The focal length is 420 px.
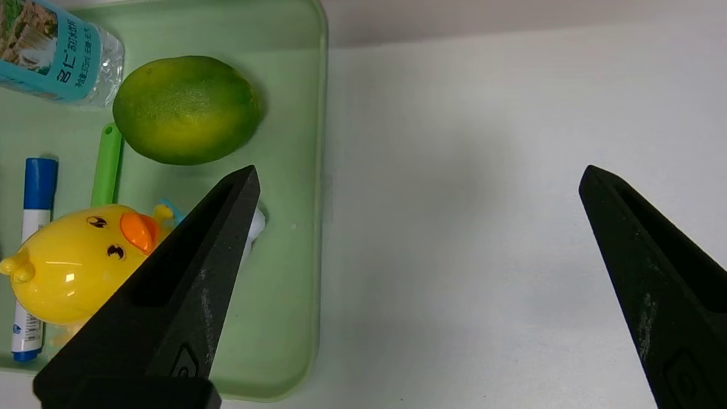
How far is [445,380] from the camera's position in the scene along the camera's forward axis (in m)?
0.25

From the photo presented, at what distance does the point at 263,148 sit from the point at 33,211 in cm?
17.7

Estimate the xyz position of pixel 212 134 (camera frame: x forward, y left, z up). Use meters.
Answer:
(0.248, 0.088, 0.041)

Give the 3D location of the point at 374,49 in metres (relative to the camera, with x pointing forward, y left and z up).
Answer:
(0.283, -0.008, 0.105)

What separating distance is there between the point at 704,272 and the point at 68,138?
392mm

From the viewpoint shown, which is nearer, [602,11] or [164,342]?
[164,342]

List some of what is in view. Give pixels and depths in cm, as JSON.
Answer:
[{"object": "tray", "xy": [289, 187], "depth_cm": 28.3}]

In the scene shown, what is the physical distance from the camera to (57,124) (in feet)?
1.10

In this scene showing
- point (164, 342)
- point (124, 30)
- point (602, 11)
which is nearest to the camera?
point (164, 342)

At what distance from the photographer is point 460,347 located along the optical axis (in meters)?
0.25

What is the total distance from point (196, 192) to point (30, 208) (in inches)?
4.96

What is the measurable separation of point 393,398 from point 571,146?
0.18 metres

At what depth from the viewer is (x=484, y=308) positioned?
246 mm

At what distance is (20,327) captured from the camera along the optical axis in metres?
0.30

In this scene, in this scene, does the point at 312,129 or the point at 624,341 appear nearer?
the point at 624,341

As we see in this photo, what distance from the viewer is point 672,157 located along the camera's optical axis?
0.23 meters

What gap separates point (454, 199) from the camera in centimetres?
25.8

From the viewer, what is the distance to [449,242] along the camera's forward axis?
0.26 meters
